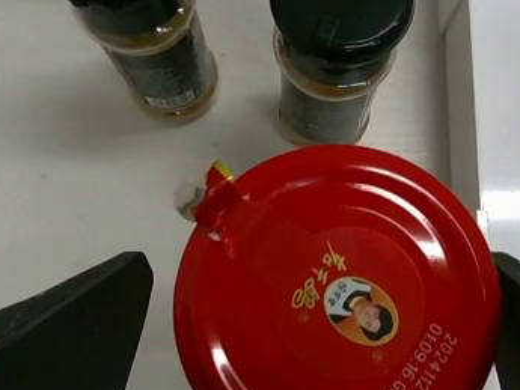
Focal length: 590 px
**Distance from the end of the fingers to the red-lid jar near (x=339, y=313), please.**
37 mm

